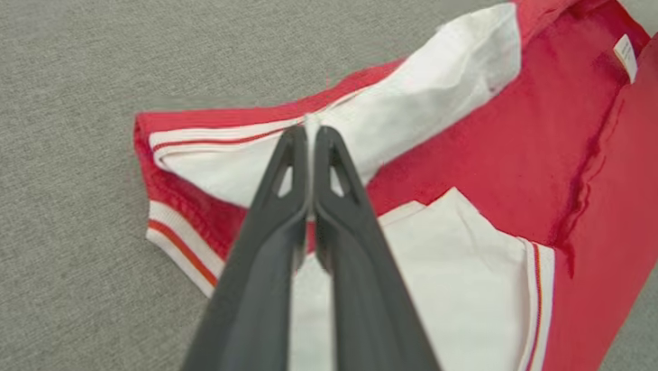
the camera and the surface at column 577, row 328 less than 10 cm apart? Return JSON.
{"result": false}
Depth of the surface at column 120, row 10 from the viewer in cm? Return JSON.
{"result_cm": 26.1}
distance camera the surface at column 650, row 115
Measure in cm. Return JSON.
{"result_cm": 33.0}
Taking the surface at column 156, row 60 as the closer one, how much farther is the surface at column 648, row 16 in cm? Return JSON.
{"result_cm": 19.0}
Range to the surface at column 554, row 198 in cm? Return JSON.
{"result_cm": 27.3}
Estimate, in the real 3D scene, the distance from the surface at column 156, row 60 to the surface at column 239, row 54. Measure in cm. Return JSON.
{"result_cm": 5.0}
